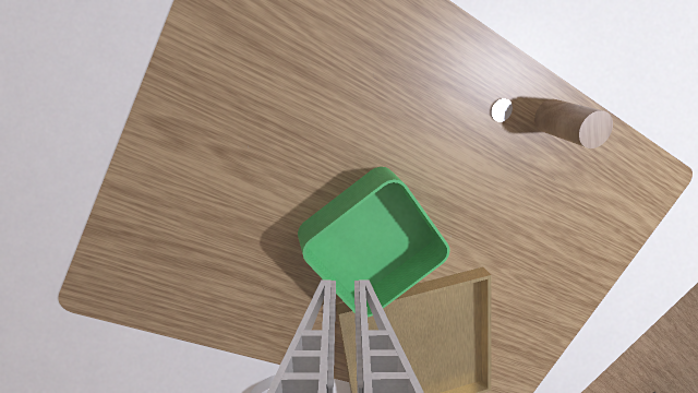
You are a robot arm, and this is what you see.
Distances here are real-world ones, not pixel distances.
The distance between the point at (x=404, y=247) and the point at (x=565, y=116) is 9 inches.
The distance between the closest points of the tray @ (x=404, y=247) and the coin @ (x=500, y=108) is 5 inches.
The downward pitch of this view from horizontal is 65 degrees.
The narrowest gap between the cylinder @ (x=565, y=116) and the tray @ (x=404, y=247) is 6 inches.
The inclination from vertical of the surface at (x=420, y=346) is 90 degrees.
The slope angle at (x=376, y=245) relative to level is 0 degrees.
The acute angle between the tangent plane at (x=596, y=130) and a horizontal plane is 0 degrees.
